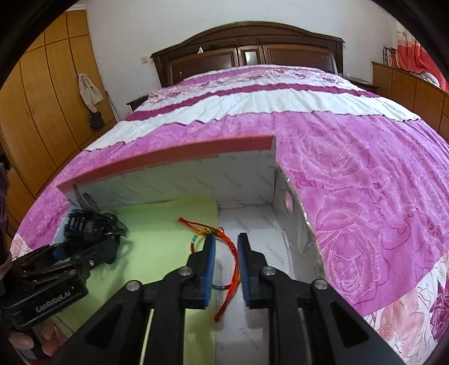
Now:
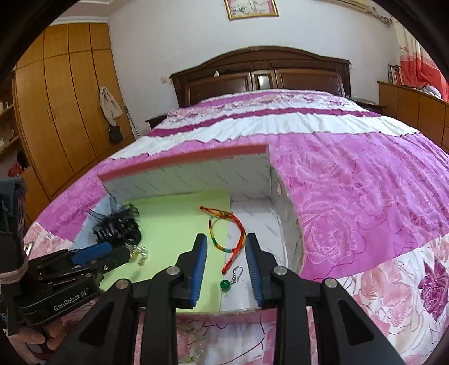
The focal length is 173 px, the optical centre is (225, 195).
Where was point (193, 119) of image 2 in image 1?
[175, 98]
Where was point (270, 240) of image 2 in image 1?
hidden
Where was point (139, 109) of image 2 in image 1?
[120, 93]
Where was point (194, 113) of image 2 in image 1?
[176, 91]
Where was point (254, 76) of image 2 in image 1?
[240, 52]
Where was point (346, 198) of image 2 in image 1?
[366, 206]
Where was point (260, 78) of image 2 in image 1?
[247, 54]
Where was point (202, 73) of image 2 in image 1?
[185, 51]
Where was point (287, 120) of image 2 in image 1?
[280, 97]
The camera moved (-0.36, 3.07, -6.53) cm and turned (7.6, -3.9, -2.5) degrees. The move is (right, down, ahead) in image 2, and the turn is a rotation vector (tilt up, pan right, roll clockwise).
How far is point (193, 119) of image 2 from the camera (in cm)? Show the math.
In image 1: (175, 98)
Lens distortion: too large to triangulate
Depth ≈ 102.5 cm
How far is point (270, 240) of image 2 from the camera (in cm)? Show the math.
In image 1: hidden, so can't triangulate
Depth ≈ 17.7 cm
